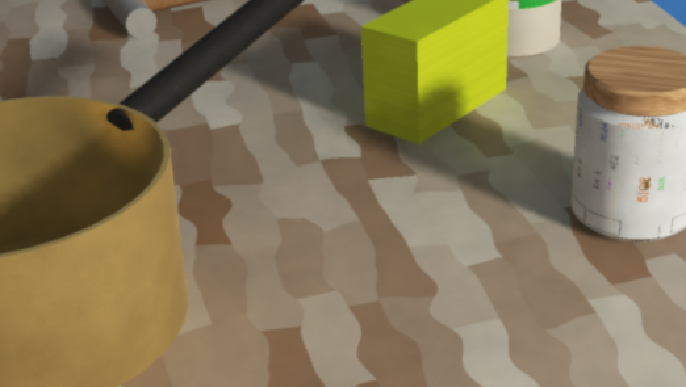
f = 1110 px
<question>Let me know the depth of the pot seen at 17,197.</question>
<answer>669mm</answer>
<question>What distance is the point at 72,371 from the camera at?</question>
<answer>545mm</answer>
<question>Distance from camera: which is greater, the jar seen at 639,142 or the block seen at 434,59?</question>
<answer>The block</answer>
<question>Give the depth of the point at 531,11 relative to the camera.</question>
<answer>872mm</answer>
